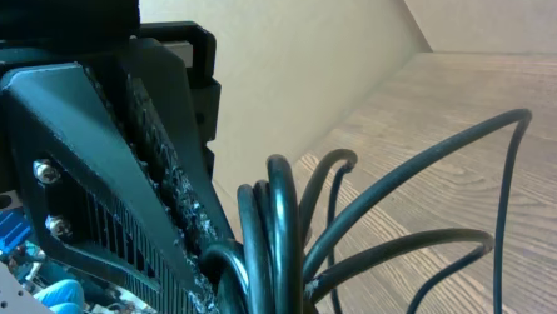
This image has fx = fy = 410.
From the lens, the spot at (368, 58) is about 102.5cm away.
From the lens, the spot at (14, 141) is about 11.5cm away.
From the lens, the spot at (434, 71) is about 89.1cm away.
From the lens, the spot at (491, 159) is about 57.2cm away.
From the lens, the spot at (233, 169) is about 101.6cm away.
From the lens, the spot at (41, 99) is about 10.2cm away.
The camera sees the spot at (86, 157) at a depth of 9.8cm.
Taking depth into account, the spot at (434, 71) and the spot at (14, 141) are 89.9cm apart.
